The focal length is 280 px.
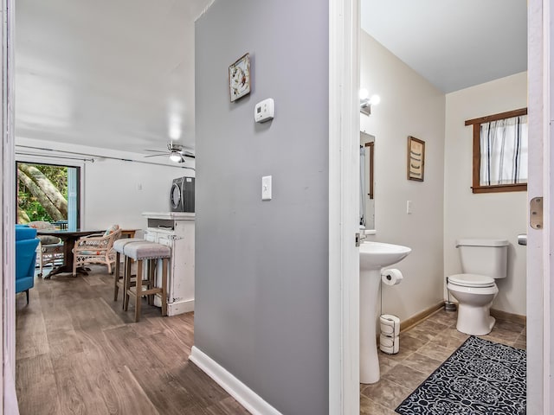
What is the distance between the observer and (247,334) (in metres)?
1.53

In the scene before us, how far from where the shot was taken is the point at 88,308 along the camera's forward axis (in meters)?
3.01

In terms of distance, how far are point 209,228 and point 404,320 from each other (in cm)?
185

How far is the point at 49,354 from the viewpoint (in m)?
2.01

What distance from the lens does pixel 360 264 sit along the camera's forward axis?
1594 mm

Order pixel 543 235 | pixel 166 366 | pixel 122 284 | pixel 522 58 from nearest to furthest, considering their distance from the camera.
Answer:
1. pixel 543 235
2. pixel 166 366
3. pixel 522 58
4. pixel 122 284

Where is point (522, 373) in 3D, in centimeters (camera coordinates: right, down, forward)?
(154, 104, 178)

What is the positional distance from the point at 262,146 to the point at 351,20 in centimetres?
65

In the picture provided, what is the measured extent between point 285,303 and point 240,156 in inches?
32.6

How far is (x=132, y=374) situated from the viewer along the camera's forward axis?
1.76m

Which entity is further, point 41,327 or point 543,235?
point 41,327

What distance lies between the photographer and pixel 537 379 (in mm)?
584

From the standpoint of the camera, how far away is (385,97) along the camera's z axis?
232 cm

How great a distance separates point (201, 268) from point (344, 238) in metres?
1.21

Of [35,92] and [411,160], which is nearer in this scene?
[411,160]

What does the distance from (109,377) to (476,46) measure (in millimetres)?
3562

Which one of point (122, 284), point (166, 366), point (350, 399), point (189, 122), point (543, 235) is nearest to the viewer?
point (543, 235)

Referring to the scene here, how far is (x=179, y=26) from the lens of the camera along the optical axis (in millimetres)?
2117

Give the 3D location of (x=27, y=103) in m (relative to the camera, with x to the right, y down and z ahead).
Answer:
(-3.13, -1.31, 3.55)

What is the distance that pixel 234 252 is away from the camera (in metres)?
1.64

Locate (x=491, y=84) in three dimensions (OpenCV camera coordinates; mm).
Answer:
(2165, -1247, 2863)

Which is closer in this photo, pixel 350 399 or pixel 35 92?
pixel 350 399

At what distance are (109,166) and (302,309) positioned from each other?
6154 mm
